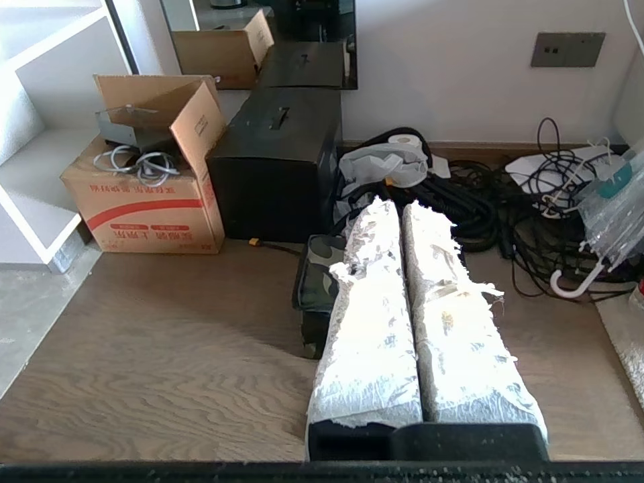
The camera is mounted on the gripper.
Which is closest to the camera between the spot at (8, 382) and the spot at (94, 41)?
the spot at (8, 382)
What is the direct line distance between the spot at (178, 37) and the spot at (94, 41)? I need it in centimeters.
22cm
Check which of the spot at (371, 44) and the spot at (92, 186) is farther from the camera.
the spot at (371, 44)
